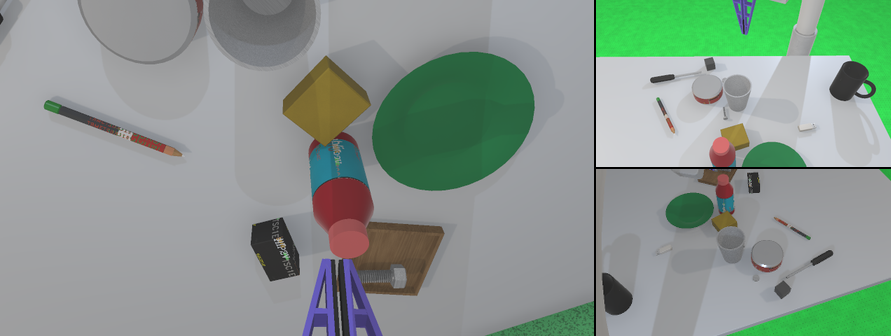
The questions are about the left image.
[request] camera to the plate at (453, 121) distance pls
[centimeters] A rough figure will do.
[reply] ~40 cm
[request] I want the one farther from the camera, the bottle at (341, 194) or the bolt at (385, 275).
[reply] The bolt
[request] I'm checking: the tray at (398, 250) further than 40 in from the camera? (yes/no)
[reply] No
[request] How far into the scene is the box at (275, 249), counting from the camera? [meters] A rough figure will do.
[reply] ~0.45 m
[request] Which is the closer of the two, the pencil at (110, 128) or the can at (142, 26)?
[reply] The can
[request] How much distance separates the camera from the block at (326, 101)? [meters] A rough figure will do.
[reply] ~0.35 m
